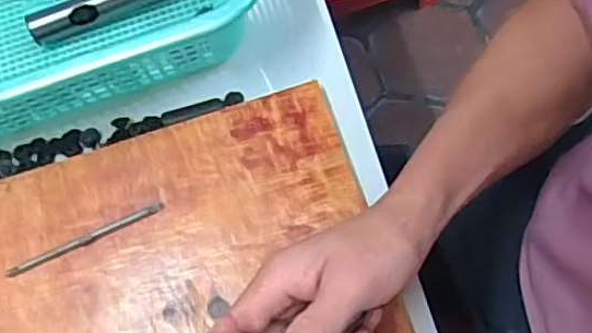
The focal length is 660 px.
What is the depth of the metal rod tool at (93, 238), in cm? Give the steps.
Edge pixels: (5, 275), (162, 204)
Physical span parallel to the image plane ~ 12.5 cm
Apparent span = sqrt((162 - 5)**2 + (275 - 204)**2) = 172 px
Depth = focal length * physical span / apparent span = 660 * 12.5 / 172 = 48.0 cm
